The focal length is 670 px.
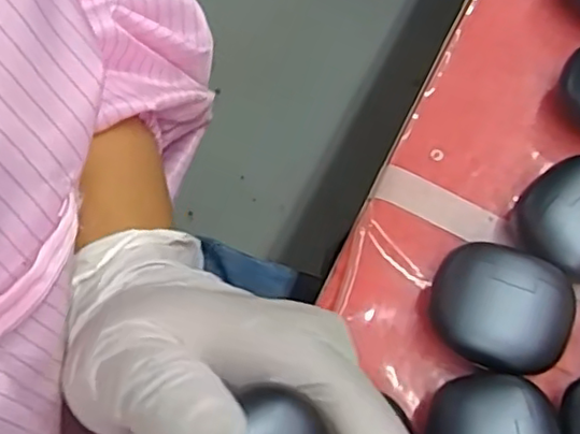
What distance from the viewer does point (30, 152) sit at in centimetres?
16.2

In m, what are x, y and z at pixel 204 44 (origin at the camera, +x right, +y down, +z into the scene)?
(-0.037, -0.075, 0.293)

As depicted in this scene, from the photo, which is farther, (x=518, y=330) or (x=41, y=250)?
(x=518, y=330)

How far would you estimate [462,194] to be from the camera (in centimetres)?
31.9

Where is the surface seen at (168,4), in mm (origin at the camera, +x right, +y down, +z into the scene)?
(-52, -91, 287)

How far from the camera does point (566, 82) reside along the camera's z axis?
0.324m

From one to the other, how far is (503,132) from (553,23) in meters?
0.081

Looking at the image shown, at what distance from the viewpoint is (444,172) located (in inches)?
12.77

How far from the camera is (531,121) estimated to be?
335mm

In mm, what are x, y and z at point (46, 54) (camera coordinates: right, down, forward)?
(-58, -39, 160)

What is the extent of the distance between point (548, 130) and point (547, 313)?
0.108 meters

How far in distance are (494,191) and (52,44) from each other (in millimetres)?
222

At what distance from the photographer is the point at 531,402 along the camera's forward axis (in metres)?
0.251

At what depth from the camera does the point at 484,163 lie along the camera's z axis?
1.066 ft

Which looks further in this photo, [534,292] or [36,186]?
[534,292]

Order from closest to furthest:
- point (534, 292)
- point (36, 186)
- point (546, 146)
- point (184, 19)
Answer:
point (36, 186) < point (534, 292) < point (184, 19) < point (546, 146)

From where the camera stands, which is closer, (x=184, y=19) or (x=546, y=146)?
(x=184, y=19)

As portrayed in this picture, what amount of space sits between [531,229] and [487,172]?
42mm

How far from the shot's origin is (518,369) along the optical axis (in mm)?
264

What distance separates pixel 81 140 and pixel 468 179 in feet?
0.675

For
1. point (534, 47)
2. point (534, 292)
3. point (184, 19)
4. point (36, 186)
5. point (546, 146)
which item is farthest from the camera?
point (534, 47)

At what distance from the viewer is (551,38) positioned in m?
0.360

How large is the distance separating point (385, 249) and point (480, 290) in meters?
0.051
